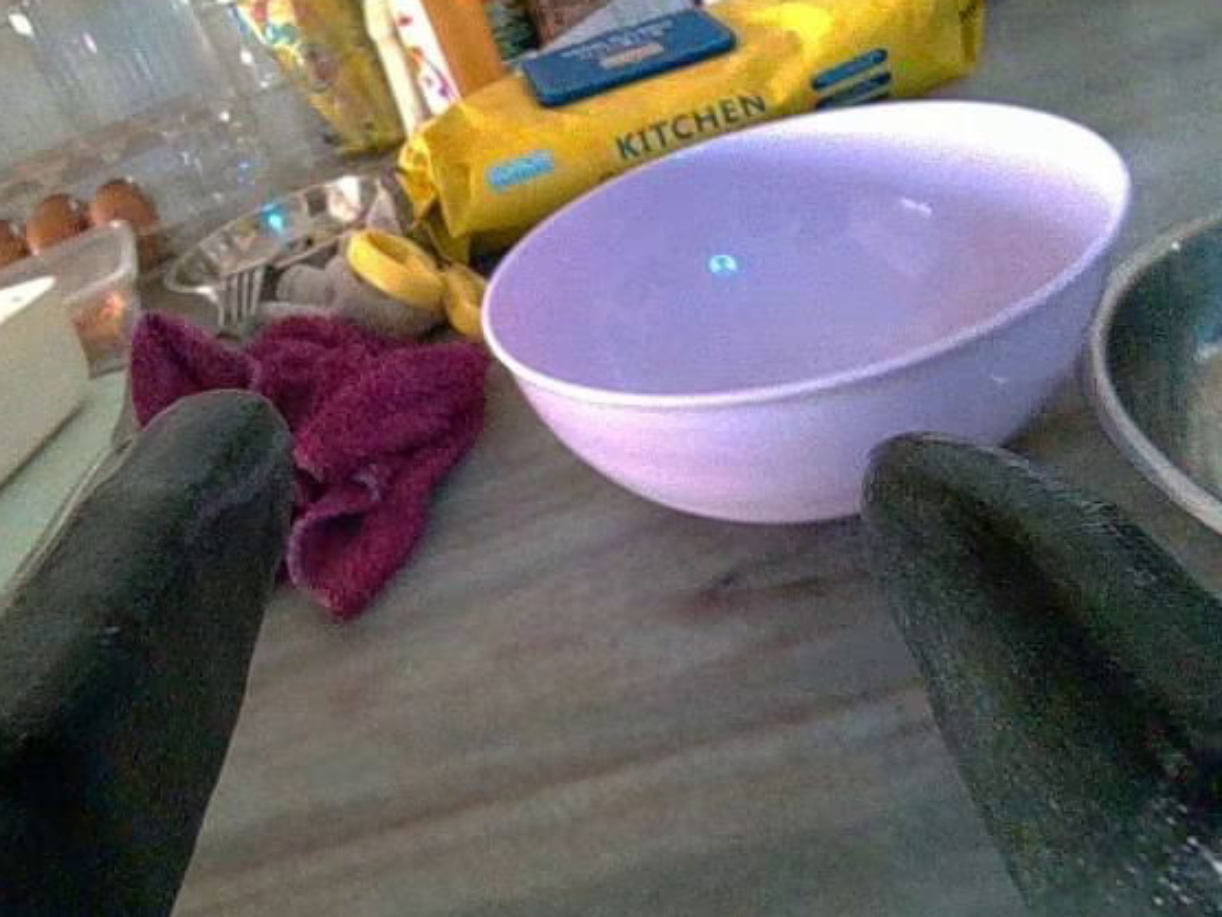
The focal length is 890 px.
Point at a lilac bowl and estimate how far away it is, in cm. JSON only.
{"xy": [798, 291], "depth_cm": 24.2}
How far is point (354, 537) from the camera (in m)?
0.245
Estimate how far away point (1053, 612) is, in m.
0.068
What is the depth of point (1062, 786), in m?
0.068
